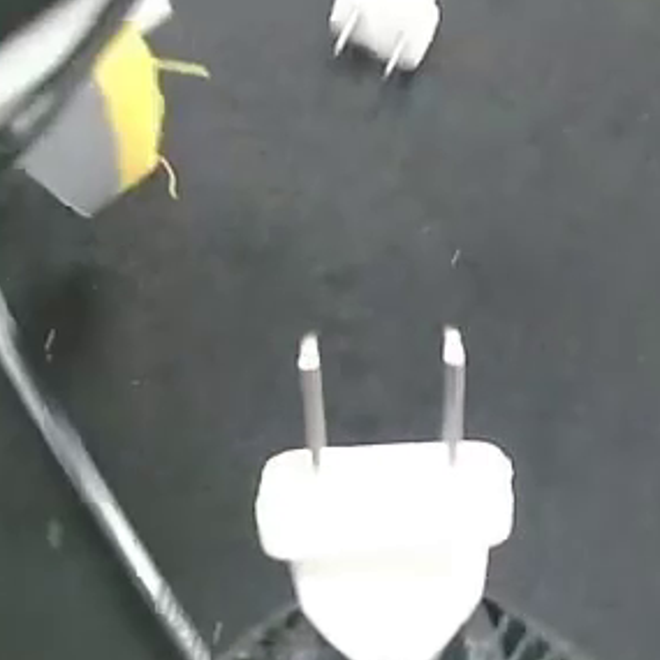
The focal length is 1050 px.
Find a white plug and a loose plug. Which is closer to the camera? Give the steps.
White plug: pixel (383, 526), depth ≈ 10.7 cm
Loose plug: pixel (383, 5), depth ≈ 25.2 cm
Comparison: 10.7 < 25.2
Closer: white plug
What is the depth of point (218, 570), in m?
0.20
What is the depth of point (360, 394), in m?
0.23
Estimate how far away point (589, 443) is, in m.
0.24
